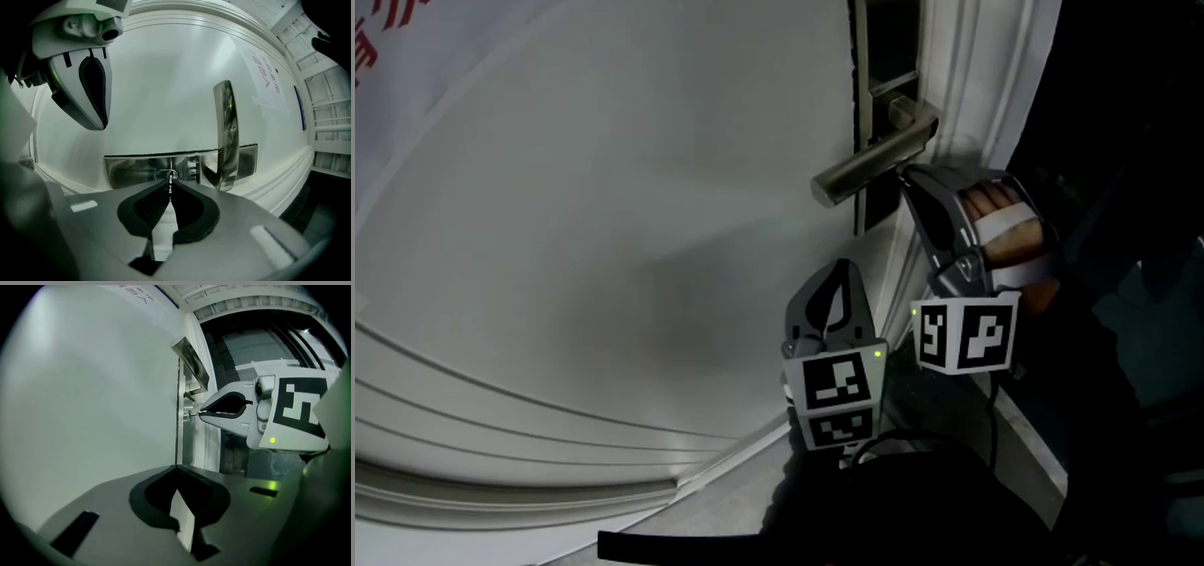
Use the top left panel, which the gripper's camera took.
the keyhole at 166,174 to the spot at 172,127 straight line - 3.1 in
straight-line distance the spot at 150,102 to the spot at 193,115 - 3.2 in
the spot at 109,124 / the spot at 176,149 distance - 5.5 in
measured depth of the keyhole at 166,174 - 5.0 in
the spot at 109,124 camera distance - 5.4 in
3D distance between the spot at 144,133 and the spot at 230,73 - 9.2 in
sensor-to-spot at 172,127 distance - 5.5 in
